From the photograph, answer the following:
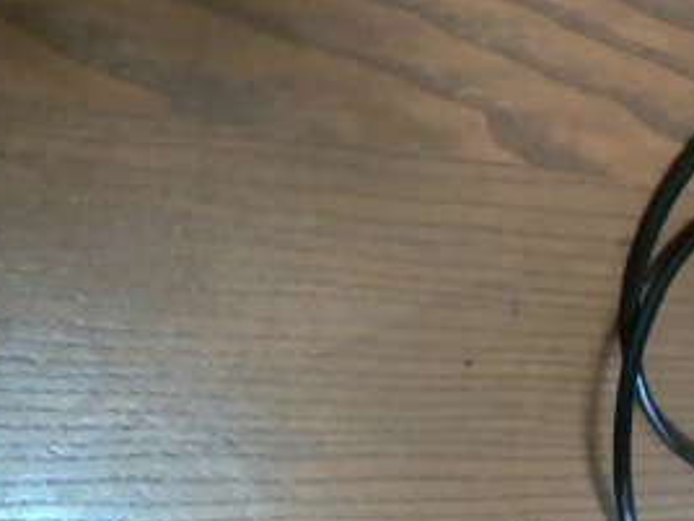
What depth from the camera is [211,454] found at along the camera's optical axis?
191 mm

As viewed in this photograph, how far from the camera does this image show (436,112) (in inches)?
8.02

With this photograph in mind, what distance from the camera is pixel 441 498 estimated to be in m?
0.217

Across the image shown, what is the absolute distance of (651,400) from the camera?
0.788 feet

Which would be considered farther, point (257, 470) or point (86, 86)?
point (257, 470)

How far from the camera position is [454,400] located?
215 millimetres

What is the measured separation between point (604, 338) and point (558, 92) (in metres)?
0.069

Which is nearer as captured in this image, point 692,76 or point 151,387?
point 151,387

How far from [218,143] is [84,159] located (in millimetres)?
29

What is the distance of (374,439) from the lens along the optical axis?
208 millimetres

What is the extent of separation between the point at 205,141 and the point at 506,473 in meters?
0.118

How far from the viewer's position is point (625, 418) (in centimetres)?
23.6

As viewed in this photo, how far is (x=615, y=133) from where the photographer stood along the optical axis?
22.6 cm

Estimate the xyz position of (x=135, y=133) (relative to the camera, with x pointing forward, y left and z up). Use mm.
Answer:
(176, 44, 26)

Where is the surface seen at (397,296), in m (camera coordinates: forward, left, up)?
(0.205, -0.012, -0.009)

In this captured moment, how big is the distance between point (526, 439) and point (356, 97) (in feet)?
0.336

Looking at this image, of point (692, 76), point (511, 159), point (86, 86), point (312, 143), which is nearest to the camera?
point (86, 86)

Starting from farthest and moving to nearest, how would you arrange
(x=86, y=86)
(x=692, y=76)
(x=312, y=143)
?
1. (x=692, y=76)
2. (x=312, y=143)
3. (x=86, y=86)

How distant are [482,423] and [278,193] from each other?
83mm

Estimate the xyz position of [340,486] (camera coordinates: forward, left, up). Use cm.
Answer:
(20.5, 0.2, -5.5)

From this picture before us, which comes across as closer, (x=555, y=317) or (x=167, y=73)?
(x=167, y=73)

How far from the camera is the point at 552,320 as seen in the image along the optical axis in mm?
225
